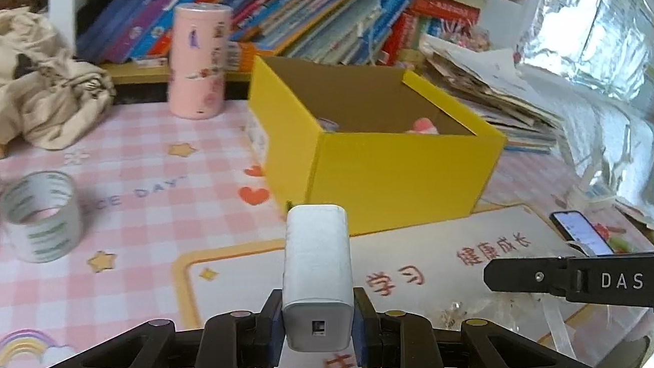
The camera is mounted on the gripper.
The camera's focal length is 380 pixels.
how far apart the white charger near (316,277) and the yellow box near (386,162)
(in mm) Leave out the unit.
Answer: 223
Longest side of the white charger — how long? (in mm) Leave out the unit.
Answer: 58
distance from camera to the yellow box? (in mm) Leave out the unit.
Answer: 331
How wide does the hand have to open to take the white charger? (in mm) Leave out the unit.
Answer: 24
